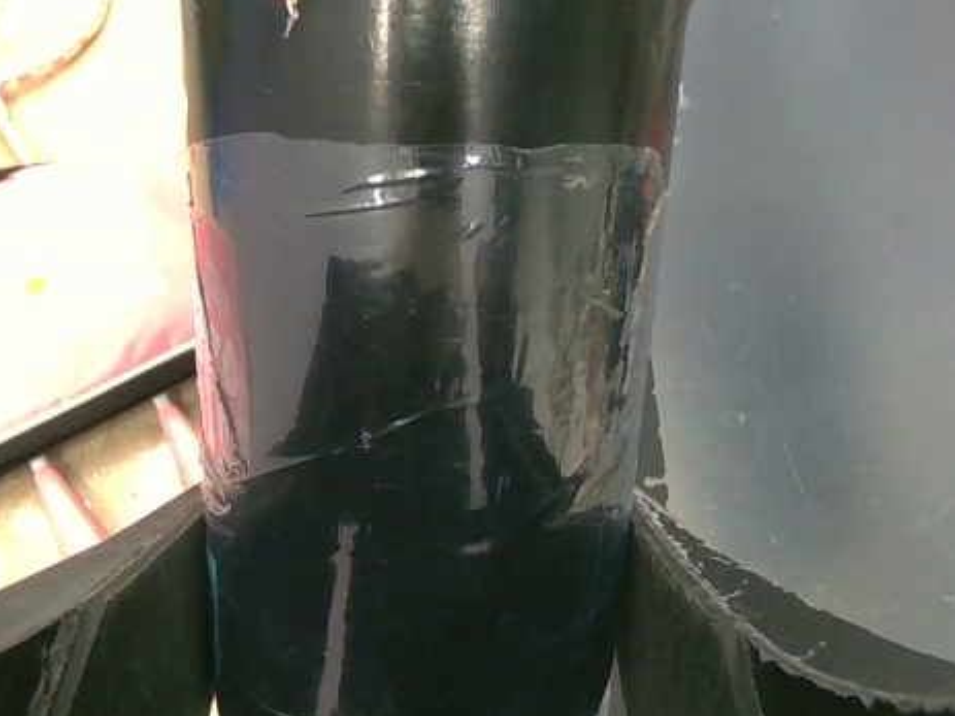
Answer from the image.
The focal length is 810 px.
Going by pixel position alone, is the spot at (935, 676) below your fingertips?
yes
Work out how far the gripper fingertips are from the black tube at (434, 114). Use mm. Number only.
85
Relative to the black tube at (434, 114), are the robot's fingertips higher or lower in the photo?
lower
